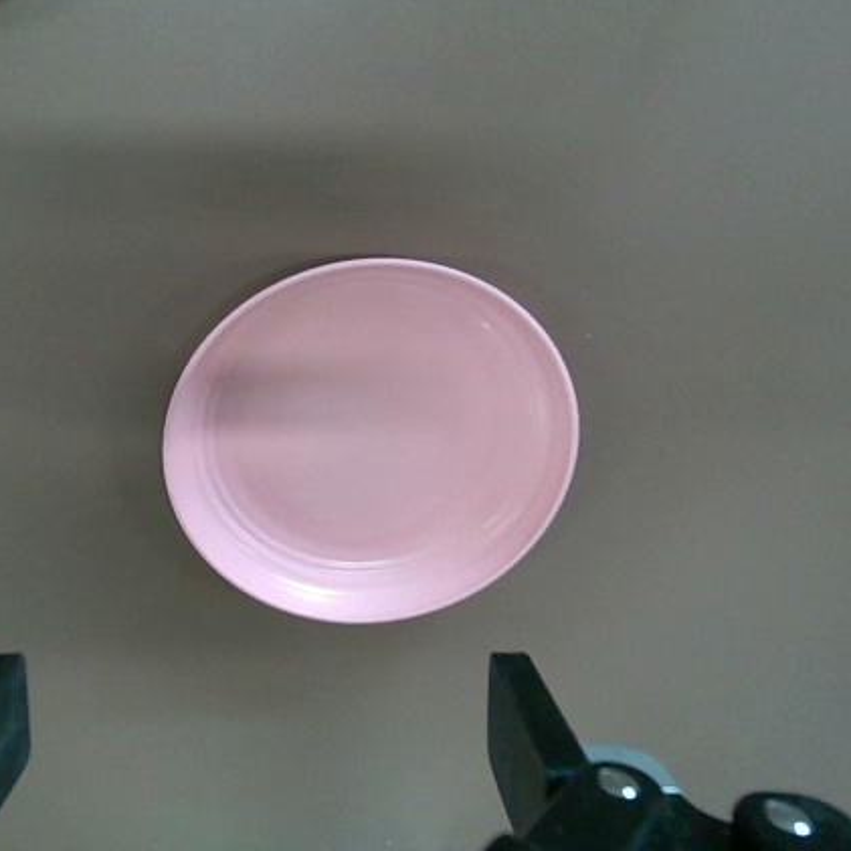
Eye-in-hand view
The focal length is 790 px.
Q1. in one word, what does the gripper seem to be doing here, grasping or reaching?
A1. reaching

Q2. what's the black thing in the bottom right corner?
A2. it's part of the gripper, with a black finger and shiny screws.

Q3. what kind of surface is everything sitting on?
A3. a plain greyish-brown surface

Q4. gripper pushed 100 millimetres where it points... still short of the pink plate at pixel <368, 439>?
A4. yes

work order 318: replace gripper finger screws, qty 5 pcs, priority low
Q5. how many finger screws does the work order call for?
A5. 5 pcs

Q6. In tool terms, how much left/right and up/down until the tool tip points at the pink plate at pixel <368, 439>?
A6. right 40 millimetres / up 9 millimetres

